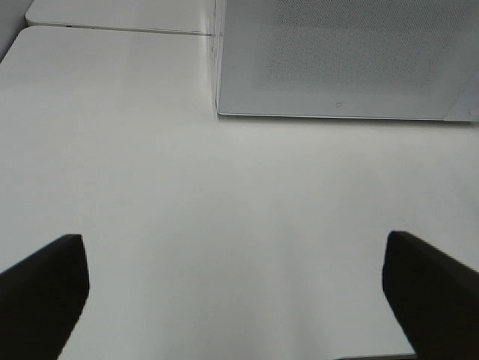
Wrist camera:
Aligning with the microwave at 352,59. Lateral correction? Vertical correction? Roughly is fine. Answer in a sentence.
Getting the TCP in line with the microwave at 352,59 takes 15 cm right and 3 cm up.
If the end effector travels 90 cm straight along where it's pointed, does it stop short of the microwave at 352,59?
No.
